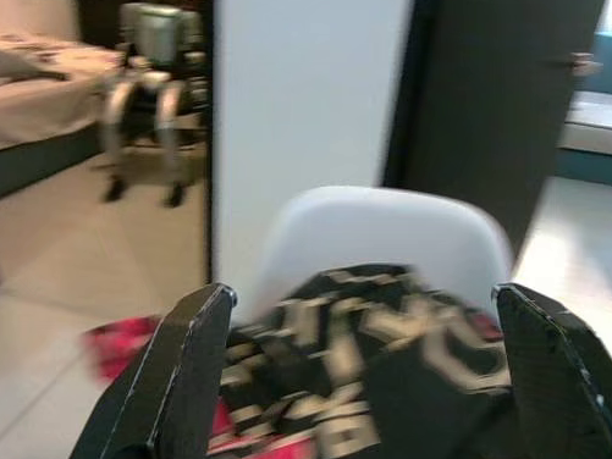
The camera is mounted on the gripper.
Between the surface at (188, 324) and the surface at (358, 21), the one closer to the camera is the surface at (188, 324).
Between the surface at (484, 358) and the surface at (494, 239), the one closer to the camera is the surface at (484, 358).
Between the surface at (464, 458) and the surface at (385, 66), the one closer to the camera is the surface at (464, 458).
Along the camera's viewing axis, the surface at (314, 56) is 34.7 in out.
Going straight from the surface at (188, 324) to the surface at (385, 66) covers 33.4 in.
